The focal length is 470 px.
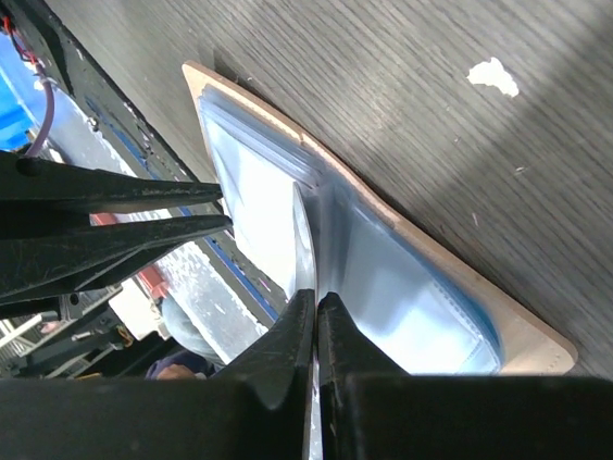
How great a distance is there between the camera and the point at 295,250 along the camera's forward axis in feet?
0.647

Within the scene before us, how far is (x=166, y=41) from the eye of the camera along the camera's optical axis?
197mm

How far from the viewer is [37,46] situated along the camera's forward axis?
0.367 m

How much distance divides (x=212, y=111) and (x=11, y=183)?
7.9 centimetres

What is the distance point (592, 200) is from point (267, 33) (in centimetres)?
9.6

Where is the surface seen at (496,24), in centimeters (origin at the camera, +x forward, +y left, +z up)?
(8.1, -3.3, 3.6)

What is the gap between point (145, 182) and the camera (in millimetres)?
204

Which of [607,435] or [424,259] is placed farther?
[424,259]

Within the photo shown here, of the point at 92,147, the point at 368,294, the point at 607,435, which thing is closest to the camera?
the point at 607,435

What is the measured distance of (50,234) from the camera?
0.203m

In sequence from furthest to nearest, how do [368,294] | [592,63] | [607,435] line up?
[368,294], [592,63], [607,435]

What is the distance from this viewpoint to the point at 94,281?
0.752 feet

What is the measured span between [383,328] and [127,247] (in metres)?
0.109

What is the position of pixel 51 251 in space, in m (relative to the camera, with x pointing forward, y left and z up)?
(0.180, 0.096, -0.008)

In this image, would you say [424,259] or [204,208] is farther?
[204,208]

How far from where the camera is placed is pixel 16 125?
87.0cm

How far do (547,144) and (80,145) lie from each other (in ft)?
1.728

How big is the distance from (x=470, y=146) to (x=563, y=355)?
5.7cm

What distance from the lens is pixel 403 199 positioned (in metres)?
0.132

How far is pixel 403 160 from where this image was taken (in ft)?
0.399

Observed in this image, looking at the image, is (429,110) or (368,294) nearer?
(429,110)

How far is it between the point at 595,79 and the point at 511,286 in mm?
59

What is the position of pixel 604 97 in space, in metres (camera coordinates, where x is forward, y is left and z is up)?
(0.073, -0.047, 0.021)
